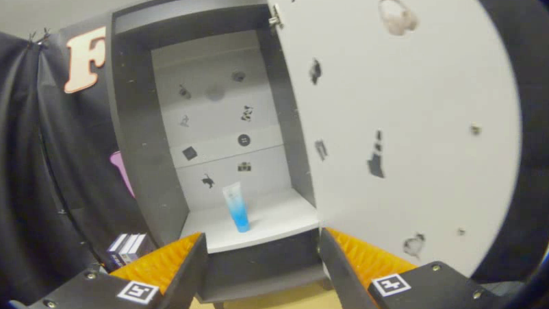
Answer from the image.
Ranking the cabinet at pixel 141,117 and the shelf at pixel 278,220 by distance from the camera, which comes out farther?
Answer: the shelf
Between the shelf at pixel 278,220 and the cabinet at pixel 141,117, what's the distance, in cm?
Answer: approximately 42.5cm
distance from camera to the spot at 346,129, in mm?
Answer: approximately 282mm
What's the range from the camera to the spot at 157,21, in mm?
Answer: approximately 324mm
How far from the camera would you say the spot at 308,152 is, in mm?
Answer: approximately 421mm
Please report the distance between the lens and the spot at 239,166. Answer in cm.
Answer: approximately 68.2cm
